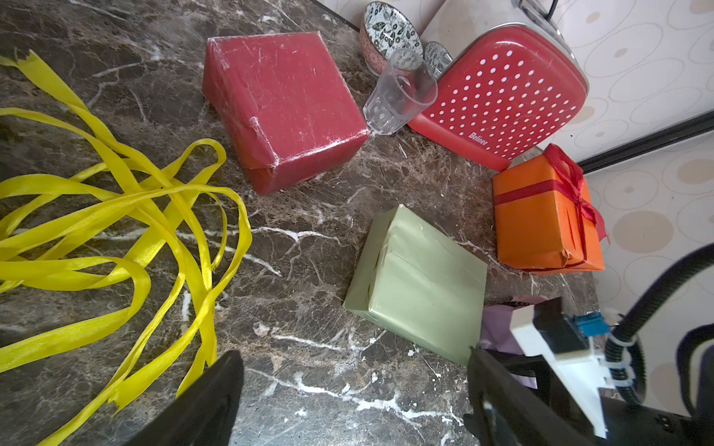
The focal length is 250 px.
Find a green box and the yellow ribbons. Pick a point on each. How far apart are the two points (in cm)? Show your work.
Green box: pixel (420, 277), depth ≈ 29.4 cm
Yellow ribbons: pixel (115, 220), depth ≈ 21.9 cm
Offset across the image ≈ 29.4 cm
Depth offset = 29.4 − 21.9 = 7.5 cm
Straight-line distance = √(offset across the image² + depth offset²) = √(29.4² + 7.5²) = 30.3 cm
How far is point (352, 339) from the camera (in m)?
0.307
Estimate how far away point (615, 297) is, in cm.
65.6
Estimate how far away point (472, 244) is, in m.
0.456
